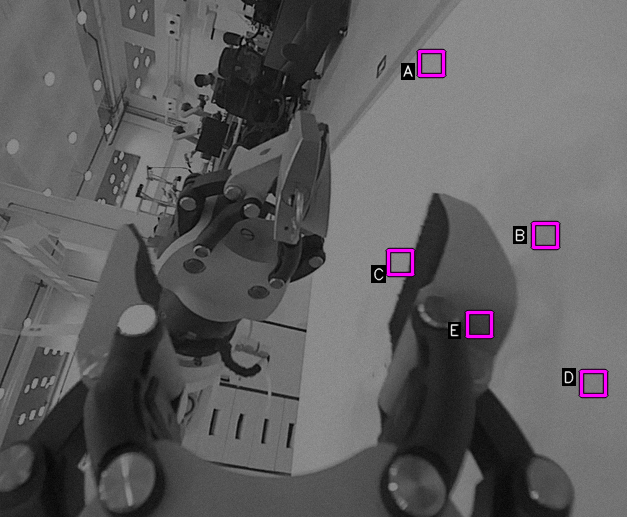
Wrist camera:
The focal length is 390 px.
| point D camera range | 0.23 m. |
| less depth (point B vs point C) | Point B. |
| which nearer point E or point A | Point E. |
